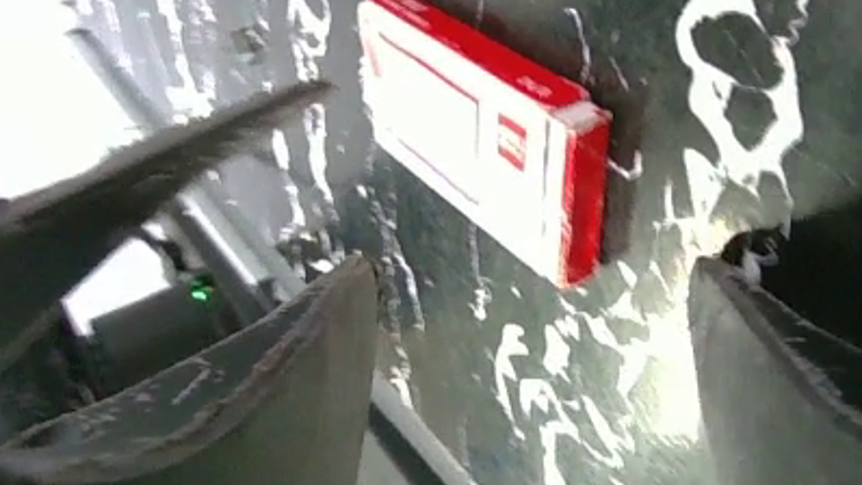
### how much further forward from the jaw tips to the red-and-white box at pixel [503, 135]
3 centimetres ahead.

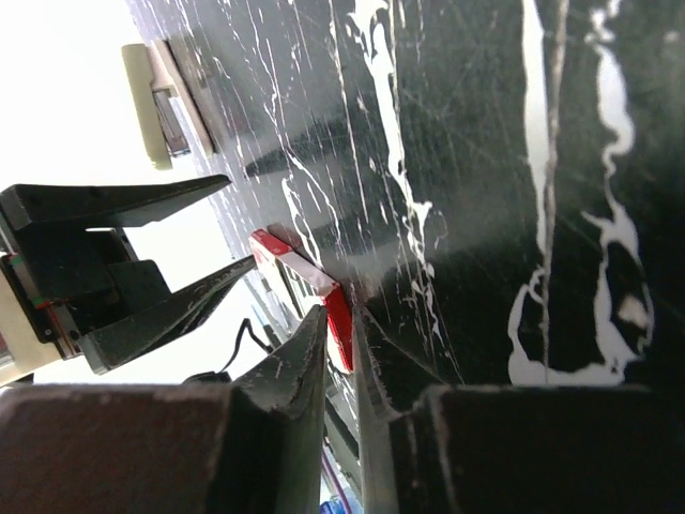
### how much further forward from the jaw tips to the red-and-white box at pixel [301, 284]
3 centimetres ahead.

